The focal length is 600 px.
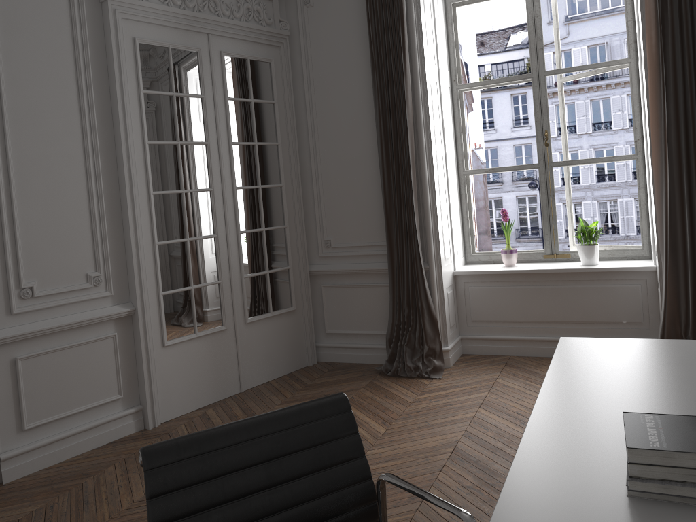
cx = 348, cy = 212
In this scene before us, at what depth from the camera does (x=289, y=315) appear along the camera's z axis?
15.9 feet

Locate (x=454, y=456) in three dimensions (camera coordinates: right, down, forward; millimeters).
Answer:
(546, 1254, 3085)

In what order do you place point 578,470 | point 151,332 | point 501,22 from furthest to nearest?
point 501,22, point 151,332, point 578,470

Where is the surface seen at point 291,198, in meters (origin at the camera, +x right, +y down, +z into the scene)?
(-0.46, -0.12, 4.91)

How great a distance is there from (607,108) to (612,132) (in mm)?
301

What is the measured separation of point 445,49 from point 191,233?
260 centimetres

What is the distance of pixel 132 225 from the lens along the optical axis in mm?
3805

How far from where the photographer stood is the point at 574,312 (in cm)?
456

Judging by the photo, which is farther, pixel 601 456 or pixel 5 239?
pixel 5 239

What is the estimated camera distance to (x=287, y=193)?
4.88 m

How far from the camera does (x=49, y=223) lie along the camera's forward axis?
11.5 feet

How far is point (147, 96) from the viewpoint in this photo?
156 inches

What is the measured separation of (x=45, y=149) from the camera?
350 cm

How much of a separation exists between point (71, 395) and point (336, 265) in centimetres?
219

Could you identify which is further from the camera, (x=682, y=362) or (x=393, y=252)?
(x=393, y=252)

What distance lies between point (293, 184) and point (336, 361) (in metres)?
1.51

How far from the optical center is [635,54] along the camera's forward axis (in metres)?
4.56

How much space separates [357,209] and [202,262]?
1.33 m

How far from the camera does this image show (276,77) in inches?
191

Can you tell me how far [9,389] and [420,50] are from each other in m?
3.49

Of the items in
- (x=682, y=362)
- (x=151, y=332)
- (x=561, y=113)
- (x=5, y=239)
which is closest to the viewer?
(x=682, y=362)

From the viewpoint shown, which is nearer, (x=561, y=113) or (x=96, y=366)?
(x=96, y=366)

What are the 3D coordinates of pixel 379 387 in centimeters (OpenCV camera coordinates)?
(23, 125, 428)
